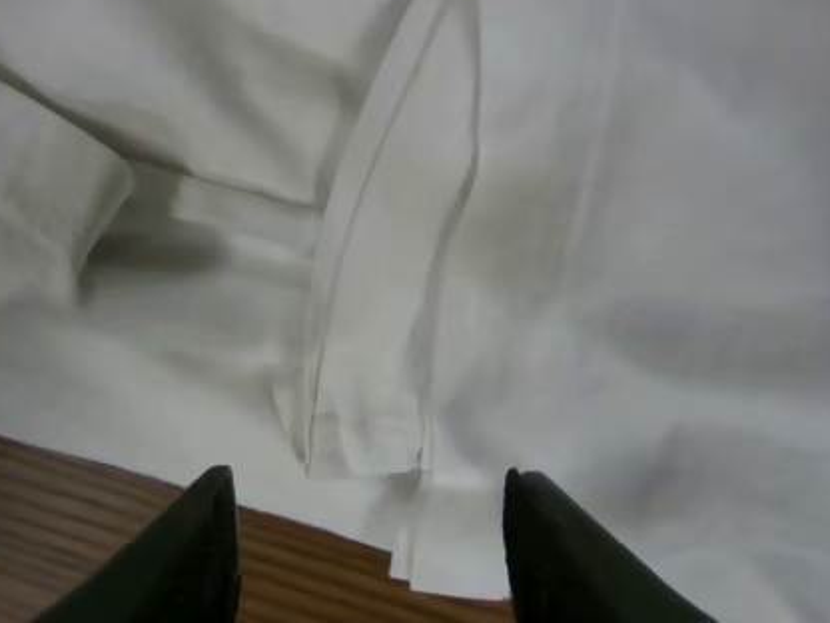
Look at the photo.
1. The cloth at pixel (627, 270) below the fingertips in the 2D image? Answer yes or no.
No.
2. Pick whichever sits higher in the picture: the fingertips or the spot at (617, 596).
The fingertips.
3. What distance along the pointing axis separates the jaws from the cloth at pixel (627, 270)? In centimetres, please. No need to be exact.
Approx. 6 centimetres.
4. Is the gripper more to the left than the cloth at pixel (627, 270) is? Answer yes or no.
yes
